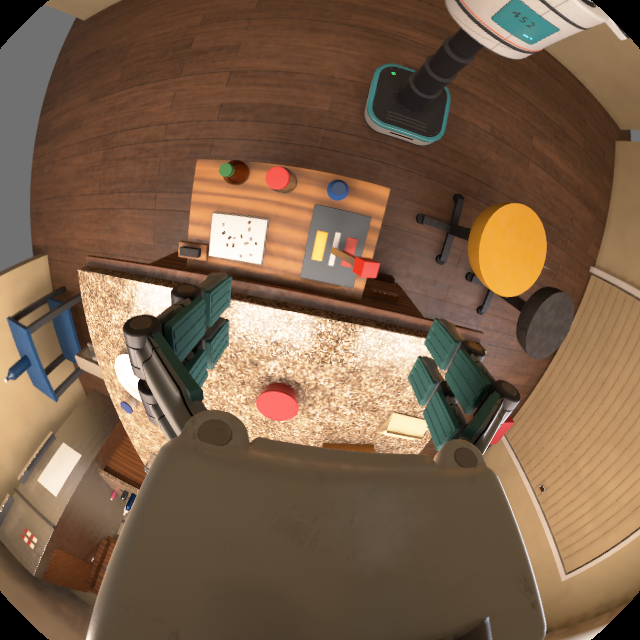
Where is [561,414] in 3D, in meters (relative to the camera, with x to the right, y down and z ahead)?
(2.408, 0.942, 1.568)

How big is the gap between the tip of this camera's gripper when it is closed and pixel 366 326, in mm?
592

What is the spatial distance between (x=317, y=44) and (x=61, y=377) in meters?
4.274

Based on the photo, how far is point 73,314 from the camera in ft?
6.094

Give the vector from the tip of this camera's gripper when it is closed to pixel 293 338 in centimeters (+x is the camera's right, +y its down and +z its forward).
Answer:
(-8.5, 4.8, 60.2)

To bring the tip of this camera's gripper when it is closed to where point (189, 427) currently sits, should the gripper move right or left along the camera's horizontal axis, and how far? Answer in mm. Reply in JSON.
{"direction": "left", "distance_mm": 34}

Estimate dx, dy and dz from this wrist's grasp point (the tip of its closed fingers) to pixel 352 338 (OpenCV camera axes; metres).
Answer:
(0.091, 0.048, 0.596)

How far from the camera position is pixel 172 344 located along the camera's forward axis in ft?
0.269

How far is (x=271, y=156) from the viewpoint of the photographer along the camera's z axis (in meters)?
1.306

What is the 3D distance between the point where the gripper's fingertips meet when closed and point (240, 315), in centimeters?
62.2

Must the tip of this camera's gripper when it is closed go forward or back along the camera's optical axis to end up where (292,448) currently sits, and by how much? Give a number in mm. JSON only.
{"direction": "back", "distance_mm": 96}

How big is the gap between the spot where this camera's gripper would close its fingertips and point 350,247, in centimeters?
62.1

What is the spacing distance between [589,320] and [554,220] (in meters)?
1.074

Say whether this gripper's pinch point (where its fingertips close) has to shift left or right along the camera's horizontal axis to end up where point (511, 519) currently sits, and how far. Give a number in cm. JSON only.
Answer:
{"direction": "right", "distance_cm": 3.8}

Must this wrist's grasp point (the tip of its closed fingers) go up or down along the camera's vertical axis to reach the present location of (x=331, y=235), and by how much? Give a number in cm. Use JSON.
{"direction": "up", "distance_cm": 25.5}

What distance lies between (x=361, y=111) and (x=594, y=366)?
2.843m

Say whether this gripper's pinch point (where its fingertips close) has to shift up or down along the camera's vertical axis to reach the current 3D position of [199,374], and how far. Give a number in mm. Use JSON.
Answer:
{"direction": "down", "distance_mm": 19}

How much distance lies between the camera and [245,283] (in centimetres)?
73.5

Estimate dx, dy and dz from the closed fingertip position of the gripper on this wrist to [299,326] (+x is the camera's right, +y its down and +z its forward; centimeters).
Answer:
(-6.5, 1.2, 58.3)

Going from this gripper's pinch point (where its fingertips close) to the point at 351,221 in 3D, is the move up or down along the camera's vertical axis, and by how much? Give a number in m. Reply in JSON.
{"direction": "up", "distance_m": 0.293}
